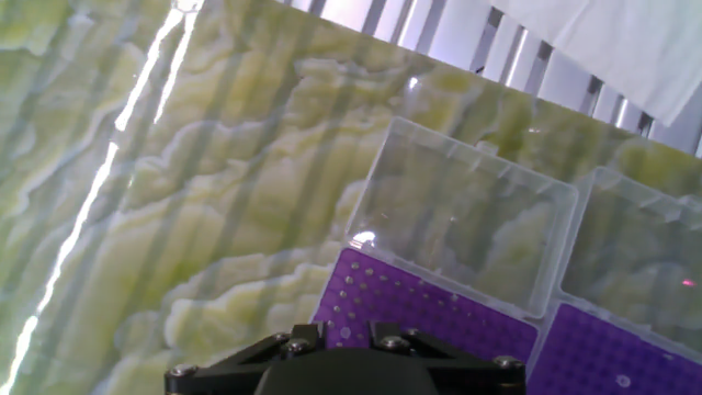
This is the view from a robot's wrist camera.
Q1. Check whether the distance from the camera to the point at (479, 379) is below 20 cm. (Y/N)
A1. Y

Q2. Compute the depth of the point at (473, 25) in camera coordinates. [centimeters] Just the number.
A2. 32.5

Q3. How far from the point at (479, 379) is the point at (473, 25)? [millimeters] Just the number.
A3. 262

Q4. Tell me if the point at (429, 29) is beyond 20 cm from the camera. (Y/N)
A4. Y

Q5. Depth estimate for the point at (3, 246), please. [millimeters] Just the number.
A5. 288

